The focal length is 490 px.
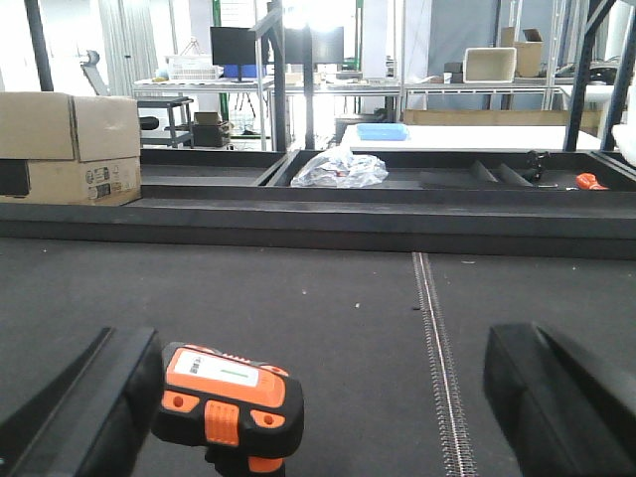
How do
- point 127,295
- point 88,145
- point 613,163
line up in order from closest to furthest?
point 127,295, point 88,145, point 613,163

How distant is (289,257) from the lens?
93.1cm

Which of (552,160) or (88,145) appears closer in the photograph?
(88,145)

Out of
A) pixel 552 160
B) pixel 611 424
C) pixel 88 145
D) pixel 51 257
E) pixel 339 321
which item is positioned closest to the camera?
pixel 611 424

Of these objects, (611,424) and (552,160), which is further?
(552,160)

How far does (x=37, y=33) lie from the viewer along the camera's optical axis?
2.05 metres

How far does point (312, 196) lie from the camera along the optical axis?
119.0 cm

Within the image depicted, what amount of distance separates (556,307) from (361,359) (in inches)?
12.90

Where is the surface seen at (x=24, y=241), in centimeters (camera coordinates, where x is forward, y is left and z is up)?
(102.4, 60.3, -4.3)

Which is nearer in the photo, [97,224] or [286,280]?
[286,280]

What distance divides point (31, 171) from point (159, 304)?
47.0cm

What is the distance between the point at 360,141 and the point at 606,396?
2155 millimetres

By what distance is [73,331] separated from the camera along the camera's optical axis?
2.319 ft

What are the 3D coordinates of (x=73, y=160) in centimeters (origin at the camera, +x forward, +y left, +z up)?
(99.5, 48.9, 12.2)

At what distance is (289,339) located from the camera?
67.7cm

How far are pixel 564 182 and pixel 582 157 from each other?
21.0 centimetres

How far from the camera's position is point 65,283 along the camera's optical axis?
847 mm

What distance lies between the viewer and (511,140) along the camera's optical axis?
7.225 feet

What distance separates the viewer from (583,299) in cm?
77.1

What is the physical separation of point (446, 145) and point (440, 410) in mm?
1734

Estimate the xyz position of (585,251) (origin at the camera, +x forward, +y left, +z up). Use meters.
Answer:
(0.906, -0.490, -0.056)

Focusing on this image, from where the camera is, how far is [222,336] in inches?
27.04
